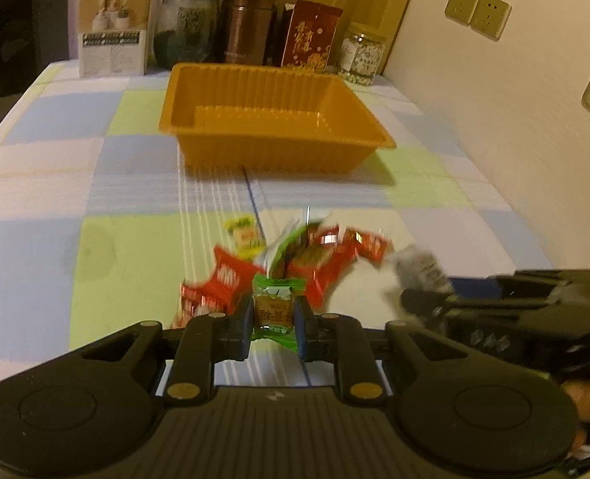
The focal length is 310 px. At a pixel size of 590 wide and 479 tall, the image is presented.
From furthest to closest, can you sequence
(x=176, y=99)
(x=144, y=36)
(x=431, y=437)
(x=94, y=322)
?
(x=144, y=36) → (x=176, y=99) → (x=94, y=322) → (x=431, y=437)

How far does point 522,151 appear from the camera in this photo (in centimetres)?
43.7

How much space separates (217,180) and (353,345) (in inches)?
11.31

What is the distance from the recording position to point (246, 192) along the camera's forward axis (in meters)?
0.33

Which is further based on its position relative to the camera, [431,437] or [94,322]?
[94,322]

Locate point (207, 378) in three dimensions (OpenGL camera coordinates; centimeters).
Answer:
(-2.0, -3.3, -6.6)

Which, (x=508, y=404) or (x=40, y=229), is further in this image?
(x=40, y=229)

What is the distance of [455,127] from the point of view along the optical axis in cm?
58.0

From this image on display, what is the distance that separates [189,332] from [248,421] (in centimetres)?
4.2

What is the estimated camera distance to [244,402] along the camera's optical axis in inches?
2.29

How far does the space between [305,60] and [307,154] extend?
0.37 metres

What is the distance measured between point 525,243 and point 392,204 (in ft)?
0.88

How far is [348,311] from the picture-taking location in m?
0.26

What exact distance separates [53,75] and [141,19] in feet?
0.75

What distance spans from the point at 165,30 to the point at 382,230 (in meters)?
0.51

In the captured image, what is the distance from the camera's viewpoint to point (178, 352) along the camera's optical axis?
7.6 centimetres

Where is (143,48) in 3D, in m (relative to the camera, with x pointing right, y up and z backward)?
(-0.263, 0.337, -0.427)

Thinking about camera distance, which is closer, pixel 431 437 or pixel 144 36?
pixel 431 437

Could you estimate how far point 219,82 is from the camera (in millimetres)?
419

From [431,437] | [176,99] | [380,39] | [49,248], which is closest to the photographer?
[431,437]

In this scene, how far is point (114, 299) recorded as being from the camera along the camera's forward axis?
8.40 inches

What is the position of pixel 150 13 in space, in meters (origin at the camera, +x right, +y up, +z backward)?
(-0.242, 0.386, -0.386)

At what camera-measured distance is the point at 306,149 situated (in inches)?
13.24
